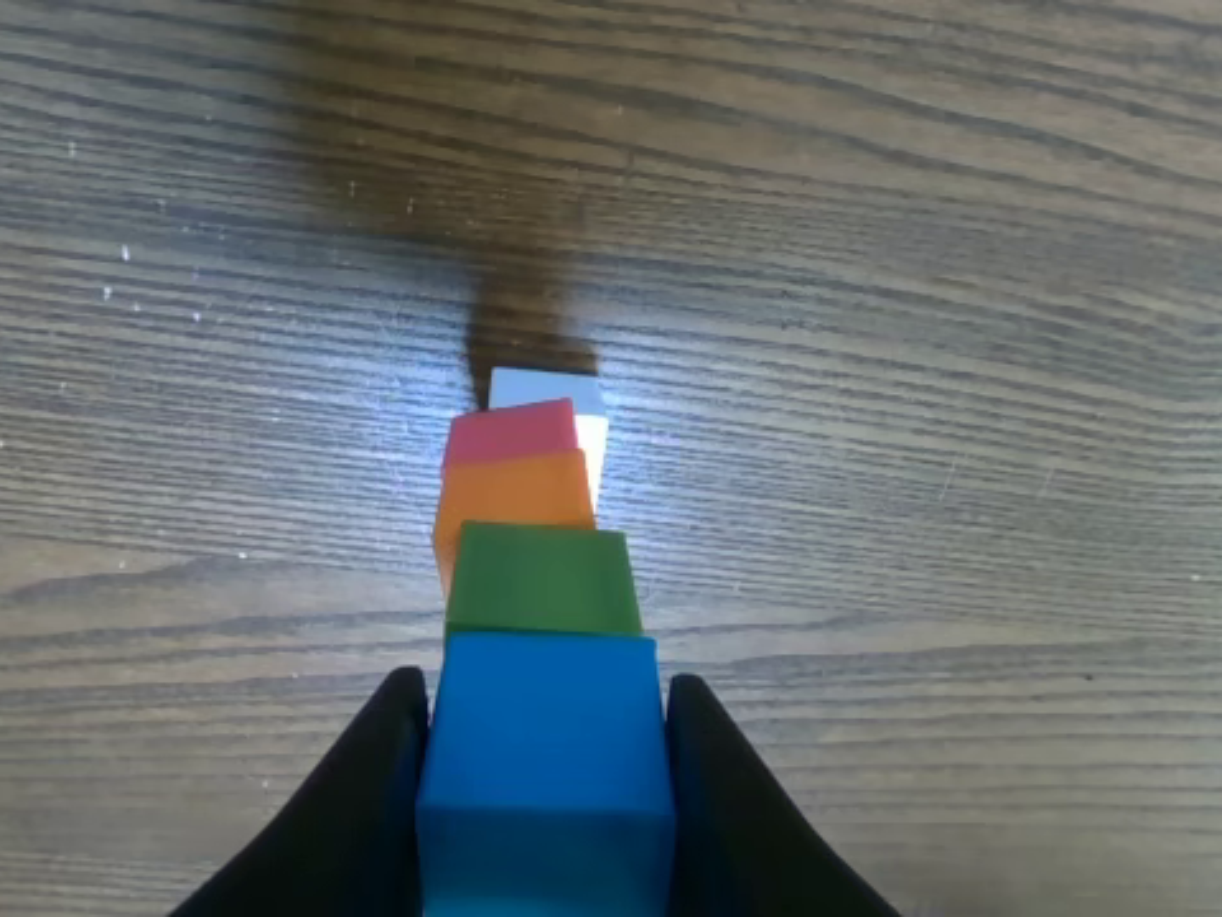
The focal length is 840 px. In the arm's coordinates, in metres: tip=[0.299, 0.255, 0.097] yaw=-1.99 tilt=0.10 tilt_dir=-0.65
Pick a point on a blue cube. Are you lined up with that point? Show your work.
Blue cube: pixel (543, 742)
Where the gripper would land: (536, 723)
Gap right in the image ~ 0.001 m
Gap up in the image ~ 0.007 m (measured in the arm's xy plane; from this camera angle, the point appears below the landing spot)
Image right, in the arm's axes = (cos(yaw), sin(yaw)) = (cos(-1.99), sin(-1.99)) = (-0.407, -0.913)
Image up, in the arm's axes = (-sin(yaw), cos(yaw)) = (0.913, -0.407)
Move = gap right * image right + gap up * image up = 0.001 * (-0.407, -0.913) + 0.007 * (0.913, -0.407) = (0.006, -0.004) m
Goal = tip + move = (0.299, 0.255) + (0.006, -0.004) = (0.305, 0.251) m
Distance to move = sqrt(0.006**2 + (-0.004)**2) = 0.007 m
Lined up (within 0.02 m)? 0.007 < 0.02, so yes
